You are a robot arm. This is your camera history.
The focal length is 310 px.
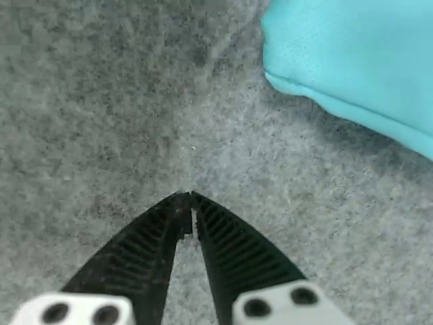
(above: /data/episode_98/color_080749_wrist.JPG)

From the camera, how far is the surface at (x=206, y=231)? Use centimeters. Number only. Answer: 10.8
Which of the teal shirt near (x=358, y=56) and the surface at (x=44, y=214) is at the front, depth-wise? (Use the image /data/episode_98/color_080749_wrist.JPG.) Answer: teal shirt near (x=358, y=56)
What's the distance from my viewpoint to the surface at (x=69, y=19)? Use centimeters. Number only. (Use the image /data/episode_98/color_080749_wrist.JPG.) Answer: 11.2
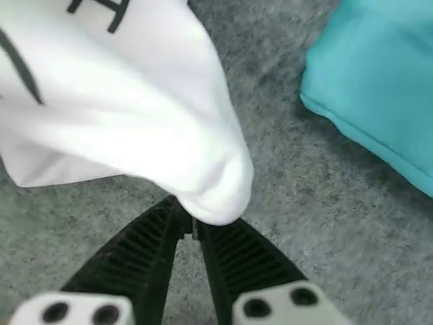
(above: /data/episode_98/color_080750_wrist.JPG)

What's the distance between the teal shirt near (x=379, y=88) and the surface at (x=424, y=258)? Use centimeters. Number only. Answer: 12.8
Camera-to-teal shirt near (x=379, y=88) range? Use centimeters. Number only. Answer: 13.3
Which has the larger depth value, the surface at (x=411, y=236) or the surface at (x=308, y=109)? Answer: surface at (x=411, y=236)
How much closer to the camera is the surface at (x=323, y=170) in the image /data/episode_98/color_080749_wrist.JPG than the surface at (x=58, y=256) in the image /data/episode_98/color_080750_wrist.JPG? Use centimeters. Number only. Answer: 3.4
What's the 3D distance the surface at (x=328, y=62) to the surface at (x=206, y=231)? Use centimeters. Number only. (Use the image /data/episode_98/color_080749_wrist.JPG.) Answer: 7.0
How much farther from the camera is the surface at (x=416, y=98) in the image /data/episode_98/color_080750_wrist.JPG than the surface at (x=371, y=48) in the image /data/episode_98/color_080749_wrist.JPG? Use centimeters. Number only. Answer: 3.2
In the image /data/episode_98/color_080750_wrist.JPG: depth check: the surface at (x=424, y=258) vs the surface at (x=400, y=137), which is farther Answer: surface at (x=424, y=258)
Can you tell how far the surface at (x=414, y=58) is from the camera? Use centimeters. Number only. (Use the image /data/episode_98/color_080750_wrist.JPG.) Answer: 13.0
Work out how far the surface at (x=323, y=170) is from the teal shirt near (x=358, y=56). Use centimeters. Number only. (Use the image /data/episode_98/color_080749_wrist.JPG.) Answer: 5.1
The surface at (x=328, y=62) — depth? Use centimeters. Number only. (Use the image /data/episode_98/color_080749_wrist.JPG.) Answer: 10.2
